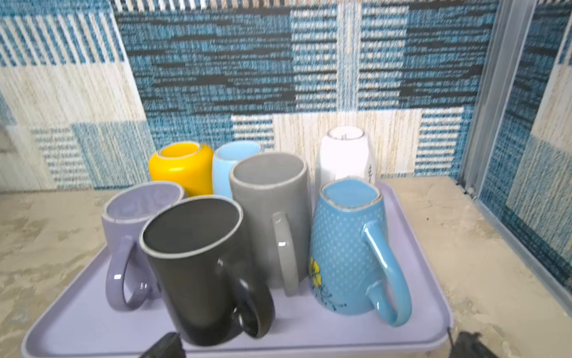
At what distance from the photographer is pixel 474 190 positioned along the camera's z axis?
0.464m

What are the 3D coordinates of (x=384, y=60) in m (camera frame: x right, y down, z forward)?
(0.156, -0.172, 0.424)

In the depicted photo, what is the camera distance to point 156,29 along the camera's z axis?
0.440m

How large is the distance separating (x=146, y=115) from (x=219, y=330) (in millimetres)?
381

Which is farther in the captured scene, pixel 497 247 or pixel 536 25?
pixel 536 25

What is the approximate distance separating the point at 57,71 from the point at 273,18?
13.57 inches

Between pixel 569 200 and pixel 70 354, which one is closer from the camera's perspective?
pixel 70 354

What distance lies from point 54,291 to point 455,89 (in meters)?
0.596

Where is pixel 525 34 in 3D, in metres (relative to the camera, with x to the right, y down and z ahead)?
(0.335, -0.189, 0.356)

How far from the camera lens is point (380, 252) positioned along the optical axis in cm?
20.9

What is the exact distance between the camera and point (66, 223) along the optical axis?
44.2cm

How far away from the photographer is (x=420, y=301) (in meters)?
0.256

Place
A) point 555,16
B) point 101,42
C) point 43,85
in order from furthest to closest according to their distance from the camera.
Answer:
point 43,85
point 101,42
point 555,16

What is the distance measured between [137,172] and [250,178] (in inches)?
14.26

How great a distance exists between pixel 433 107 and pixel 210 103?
37.4cm

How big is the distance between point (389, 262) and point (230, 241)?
125mm

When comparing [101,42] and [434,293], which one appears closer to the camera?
[434,293]

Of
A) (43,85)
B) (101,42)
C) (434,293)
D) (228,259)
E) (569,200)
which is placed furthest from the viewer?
(43,85)

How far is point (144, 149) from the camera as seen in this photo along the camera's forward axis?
1.714 feet

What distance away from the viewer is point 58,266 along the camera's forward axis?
1.186 feet

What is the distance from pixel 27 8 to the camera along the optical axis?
1.457 feet

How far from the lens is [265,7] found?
0.413 metres

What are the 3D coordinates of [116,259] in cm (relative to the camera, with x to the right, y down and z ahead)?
(-14.5, 6.7, 25.5)
